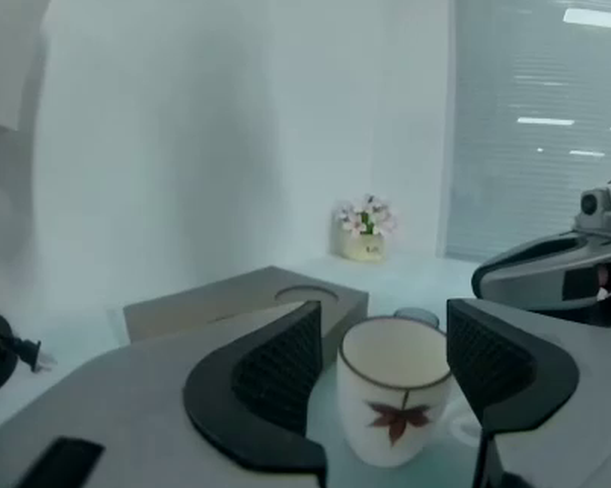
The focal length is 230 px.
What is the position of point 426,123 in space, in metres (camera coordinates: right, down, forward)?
(0.395, -0.404, 0.628)

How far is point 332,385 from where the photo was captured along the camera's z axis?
224 millimetres

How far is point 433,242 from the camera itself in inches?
27.20

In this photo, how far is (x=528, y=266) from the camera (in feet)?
0.32

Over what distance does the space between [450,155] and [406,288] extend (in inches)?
19.32

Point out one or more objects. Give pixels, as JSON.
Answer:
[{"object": "glass pane", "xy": [572, 107]}]

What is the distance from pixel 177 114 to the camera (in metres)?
0.31

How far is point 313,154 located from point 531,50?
0.84 m

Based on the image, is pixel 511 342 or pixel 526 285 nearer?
pixel 511 342

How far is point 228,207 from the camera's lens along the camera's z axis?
0.42 m

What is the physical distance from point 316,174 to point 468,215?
51.1 cm

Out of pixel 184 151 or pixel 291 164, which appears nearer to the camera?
pixel 184 151

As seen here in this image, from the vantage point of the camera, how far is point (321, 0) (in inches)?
15.81

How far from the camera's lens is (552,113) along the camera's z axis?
36.1 cm

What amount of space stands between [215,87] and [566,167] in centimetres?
94.6

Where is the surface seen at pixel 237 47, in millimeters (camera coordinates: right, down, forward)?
(-148, -336, 333)

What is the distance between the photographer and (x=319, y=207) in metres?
0.62
